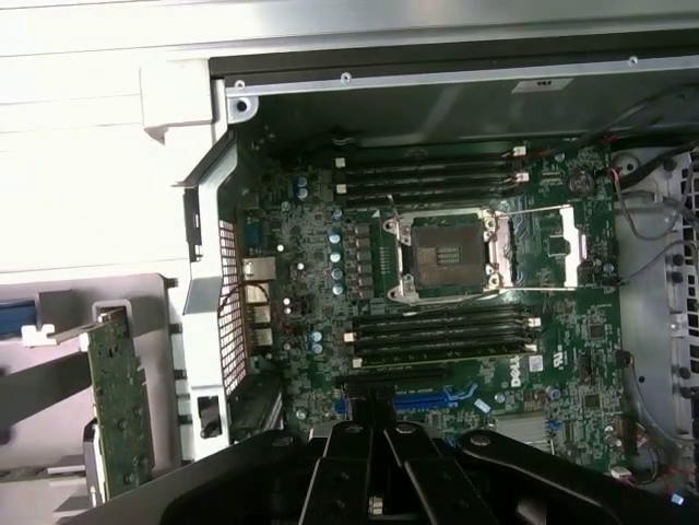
Depth-wise, which is further back, the spot at (204, 342) or the spot at (70, 418)? -> the spot at (70, 418)
Now find how far the spot at (70, 34) is from the spot at (135, 410). -> 32.0 centimetres
What's nearer the camera in this picture, the spot at (167, 82) or the spot at (135, 410)? -> the spot at (167, 82)
What distance is the spot at (367, 189) from the camera at? -> 34.7 centimetres
